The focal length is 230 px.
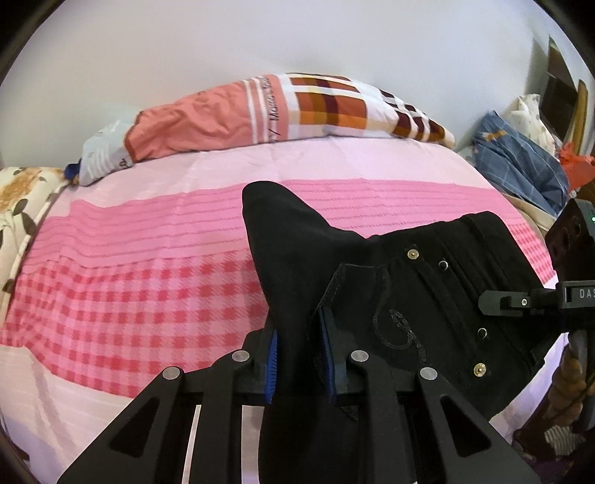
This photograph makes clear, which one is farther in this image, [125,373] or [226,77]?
[226,77]

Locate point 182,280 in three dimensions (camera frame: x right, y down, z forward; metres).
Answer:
(-0.126, 0.032, 0.222)

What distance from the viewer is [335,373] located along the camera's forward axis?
6.9cm

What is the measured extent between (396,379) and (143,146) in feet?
1.764

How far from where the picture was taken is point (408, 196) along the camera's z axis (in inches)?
13.77

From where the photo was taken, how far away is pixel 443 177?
0.417 metres

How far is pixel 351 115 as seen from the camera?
0.433 meters

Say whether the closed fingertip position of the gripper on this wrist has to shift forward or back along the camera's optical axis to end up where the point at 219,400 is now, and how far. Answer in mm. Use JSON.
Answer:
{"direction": "back", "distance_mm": 76}

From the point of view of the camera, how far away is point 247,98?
383 millimetres

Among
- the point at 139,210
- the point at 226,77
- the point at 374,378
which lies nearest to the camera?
the point at 374,378

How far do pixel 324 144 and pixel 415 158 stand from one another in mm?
219

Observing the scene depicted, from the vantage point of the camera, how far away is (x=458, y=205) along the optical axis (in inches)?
13.95

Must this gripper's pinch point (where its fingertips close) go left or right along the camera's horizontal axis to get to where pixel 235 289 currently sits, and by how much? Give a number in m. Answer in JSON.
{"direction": "left", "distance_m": 0.063}

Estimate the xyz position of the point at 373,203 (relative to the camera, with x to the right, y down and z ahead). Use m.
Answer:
(0.114, -0.071, 0.326)

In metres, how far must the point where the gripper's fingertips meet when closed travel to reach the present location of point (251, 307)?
0.094

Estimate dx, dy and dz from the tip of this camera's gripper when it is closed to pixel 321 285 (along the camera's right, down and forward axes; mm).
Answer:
(14, -14, 8)

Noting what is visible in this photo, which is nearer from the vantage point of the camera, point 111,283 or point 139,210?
point 111,283

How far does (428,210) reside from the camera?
0.330 metres

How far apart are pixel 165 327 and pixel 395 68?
0.791m

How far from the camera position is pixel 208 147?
0.404 metres

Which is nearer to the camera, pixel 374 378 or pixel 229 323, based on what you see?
pixel 374 378

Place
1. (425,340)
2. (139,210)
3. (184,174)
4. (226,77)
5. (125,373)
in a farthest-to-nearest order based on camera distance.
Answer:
(226,77)
(184,174)
(139,210)
(125,373)
(425,340)

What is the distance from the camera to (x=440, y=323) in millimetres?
128

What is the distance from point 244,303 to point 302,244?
0.103m

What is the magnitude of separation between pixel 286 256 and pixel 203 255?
0.151 metres

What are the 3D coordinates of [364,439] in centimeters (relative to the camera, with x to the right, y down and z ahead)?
(1.8, 5.0, 4.3)

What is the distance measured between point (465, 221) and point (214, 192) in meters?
0.325
